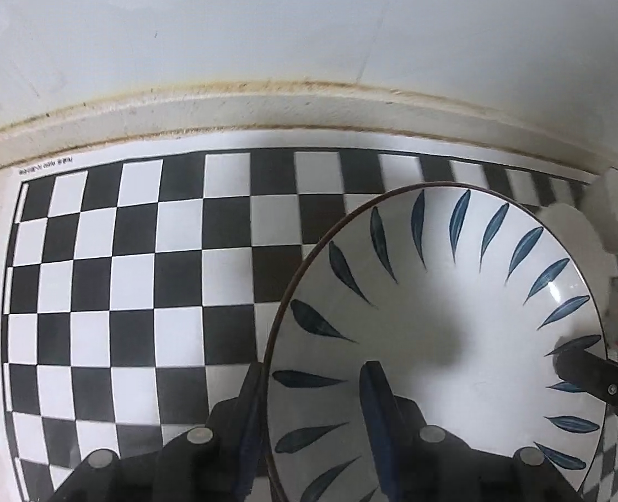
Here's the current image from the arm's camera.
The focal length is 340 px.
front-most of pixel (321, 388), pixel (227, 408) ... pixel (227, 408)
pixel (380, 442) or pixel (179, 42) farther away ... pixel (179, 42)
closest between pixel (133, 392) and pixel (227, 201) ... pixel (133, 392)
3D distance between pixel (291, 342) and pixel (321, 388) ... 0.9 inches
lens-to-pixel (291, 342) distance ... 4.4 inches
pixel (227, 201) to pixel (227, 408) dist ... 8.1 inches
